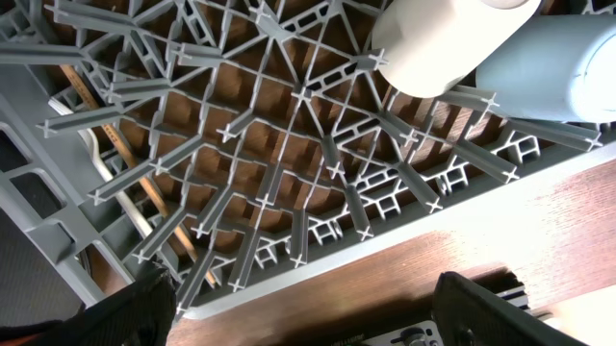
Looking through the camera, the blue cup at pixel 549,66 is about 19.3 cm away.
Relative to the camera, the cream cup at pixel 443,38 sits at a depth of 17.7 cm.
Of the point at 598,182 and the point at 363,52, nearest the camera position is the point at 363,52.
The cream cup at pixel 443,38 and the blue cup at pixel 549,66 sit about 7.6 cm from each other.
